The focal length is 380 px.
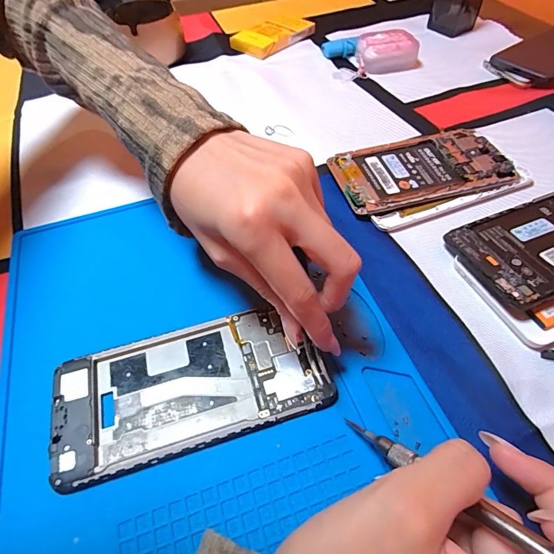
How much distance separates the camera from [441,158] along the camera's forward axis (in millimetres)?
320

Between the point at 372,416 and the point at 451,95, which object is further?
the point at 451,95

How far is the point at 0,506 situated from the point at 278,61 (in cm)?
49.0

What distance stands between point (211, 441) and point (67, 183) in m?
0.265

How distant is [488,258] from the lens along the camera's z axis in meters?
0.253

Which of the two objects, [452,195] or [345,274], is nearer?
[345,274]

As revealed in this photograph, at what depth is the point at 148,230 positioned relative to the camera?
296 mm

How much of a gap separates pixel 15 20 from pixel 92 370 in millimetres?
249

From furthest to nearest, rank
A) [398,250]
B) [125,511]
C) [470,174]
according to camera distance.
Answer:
[470,174] > [398,250] > [125,511]

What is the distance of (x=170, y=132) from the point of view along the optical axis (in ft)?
0.637

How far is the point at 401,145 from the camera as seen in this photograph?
33.1 centimetres

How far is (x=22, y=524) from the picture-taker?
0.179m

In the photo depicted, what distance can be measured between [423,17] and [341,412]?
565mm

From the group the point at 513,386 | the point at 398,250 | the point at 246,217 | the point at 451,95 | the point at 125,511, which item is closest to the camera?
the point at 246,217

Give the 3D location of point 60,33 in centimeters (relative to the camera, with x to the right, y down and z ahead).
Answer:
(-13.6, -15.3, 24.0)

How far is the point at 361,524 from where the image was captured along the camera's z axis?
0.118 metres

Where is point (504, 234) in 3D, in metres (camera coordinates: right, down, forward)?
(0.159, -0.030, 0.267)

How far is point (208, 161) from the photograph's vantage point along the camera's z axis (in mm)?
189

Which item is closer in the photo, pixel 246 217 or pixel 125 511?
pixel 246 217

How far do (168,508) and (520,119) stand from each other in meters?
0.438

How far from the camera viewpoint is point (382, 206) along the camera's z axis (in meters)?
0.289

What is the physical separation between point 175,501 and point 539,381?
20.4 cm

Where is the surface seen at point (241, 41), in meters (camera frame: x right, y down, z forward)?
(-0.045, -0.296, 0.479)
